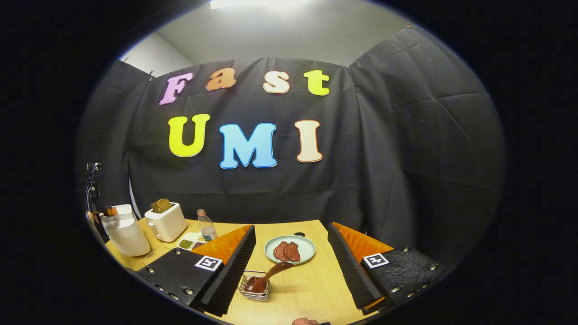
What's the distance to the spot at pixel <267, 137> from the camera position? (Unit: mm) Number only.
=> 848
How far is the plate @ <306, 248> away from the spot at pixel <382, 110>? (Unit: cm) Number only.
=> 95.7
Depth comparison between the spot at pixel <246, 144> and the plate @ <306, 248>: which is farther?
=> spot at pixel <246, 144>
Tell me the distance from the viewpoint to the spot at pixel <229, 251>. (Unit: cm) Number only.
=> 8.3
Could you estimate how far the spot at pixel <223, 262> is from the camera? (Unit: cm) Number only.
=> 6.7
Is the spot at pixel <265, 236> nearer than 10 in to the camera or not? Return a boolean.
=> False
